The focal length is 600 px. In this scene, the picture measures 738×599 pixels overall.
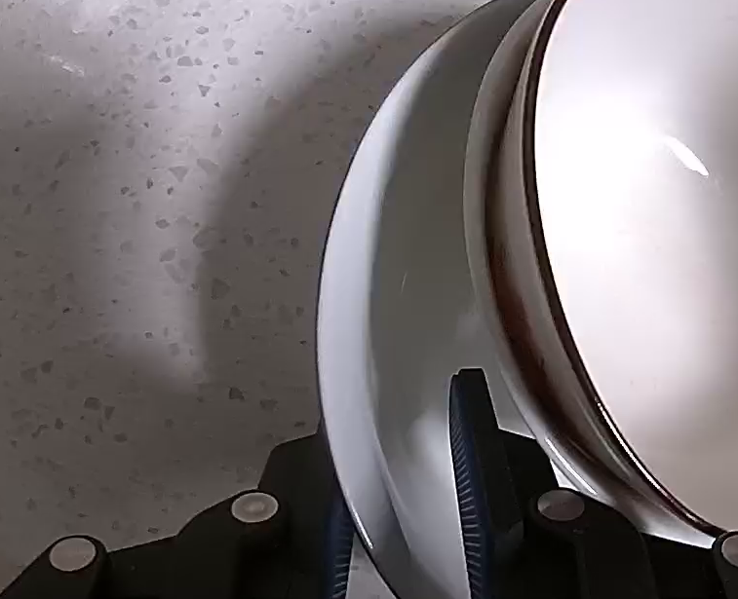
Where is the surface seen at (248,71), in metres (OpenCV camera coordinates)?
(-0.032, -0.058, 0.147)

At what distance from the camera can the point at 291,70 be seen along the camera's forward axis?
0.149m

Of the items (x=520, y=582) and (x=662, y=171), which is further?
(x=662, y=171)

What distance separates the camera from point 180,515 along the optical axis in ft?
0.431

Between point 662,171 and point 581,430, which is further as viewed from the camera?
point 662,171

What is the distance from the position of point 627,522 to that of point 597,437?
0.021 m

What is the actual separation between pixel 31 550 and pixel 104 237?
0.263ft

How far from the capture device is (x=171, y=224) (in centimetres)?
13.9

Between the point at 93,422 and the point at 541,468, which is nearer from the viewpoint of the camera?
the point at 541,468

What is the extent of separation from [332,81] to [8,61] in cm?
9.1

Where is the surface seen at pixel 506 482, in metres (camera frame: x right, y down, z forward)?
(0.019, 0.026, 0.081)

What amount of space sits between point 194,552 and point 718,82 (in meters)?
0.141

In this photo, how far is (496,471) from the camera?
3.27 inches

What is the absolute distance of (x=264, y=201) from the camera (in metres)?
0.144

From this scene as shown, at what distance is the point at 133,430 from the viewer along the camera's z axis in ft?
0.431

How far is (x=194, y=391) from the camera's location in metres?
0.136

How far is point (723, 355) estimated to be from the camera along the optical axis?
0.130 metres
